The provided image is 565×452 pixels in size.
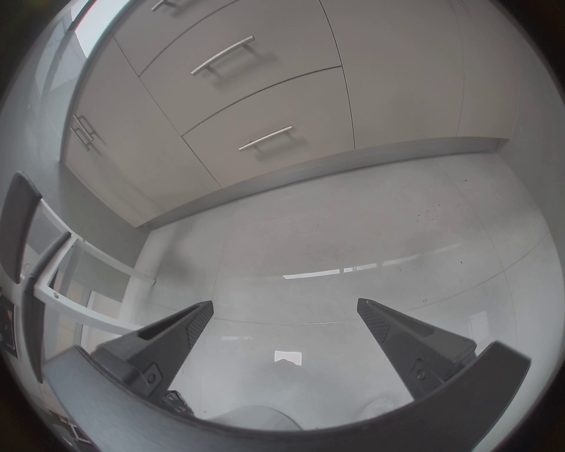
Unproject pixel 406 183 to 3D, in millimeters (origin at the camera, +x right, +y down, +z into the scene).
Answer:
(388, -132, 383)

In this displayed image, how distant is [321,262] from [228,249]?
0.31m

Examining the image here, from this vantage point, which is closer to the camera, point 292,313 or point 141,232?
point 292,313

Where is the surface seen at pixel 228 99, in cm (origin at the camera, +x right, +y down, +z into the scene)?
(-12.9, -30.4, 28.8)

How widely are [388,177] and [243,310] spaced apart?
0.59 m

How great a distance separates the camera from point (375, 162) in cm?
46.2

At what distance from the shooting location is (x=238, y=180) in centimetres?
49.8

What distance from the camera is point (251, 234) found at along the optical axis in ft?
1.64

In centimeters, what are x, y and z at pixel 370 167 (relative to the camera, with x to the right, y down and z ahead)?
(31.5, -20.8, 47.6)

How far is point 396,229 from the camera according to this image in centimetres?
32.7

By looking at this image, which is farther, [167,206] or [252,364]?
[167,206]

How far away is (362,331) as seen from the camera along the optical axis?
24.0 cm

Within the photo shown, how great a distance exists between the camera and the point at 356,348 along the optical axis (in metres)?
0.23

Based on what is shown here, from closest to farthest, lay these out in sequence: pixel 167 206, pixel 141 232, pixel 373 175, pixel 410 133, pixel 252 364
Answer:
pixel 252 364, pixel 410 133, pixel 373 175, pixel 167 206, pixel 141 232

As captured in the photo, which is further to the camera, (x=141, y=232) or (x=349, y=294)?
(x=141, y=232)

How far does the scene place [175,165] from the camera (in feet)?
1.42

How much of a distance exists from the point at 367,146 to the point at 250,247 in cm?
46.2

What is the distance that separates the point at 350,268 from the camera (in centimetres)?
32.3

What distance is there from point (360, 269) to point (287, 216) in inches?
10.54

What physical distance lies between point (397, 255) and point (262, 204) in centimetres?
45.9

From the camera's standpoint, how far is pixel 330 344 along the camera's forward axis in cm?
24.8

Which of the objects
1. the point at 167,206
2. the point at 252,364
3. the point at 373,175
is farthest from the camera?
the point at 167,206

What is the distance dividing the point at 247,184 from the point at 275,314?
1.510ft
